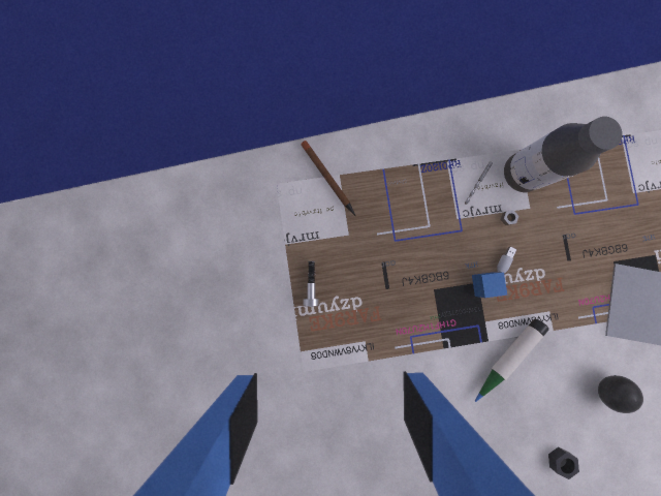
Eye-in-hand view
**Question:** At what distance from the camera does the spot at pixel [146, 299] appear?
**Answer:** approx. 40.5 cm

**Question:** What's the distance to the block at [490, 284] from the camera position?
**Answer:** approx. 39.4 cm

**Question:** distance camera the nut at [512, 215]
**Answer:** approx. 42.3 cm

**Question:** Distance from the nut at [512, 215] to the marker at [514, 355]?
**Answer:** approx. 16.4 cm

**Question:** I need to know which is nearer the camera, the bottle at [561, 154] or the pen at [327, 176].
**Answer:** the bottle

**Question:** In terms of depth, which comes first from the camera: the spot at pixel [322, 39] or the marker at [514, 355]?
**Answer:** the marker at [514, 355]

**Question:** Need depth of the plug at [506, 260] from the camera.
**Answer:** approx. 41.1 cm

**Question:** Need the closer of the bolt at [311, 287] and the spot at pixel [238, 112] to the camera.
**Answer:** the bolt at [311, 287]

